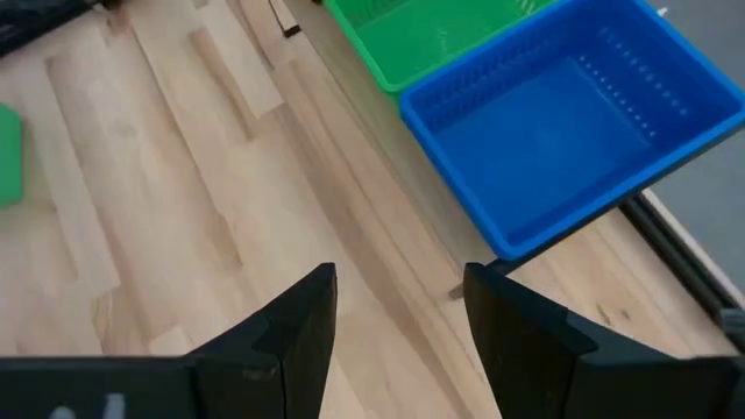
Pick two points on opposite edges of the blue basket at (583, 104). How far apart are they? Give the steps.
True size ~ 15.6 cm
Edge pixels: (449, 183), (686, 42)
Apparent size = sqrt((686 - 449)**2 + (183 - 42)**2) = 276 px
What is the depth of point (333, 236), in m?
0.432
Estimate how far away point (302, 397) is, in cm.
6.9
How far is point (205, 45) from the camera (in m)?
0.523
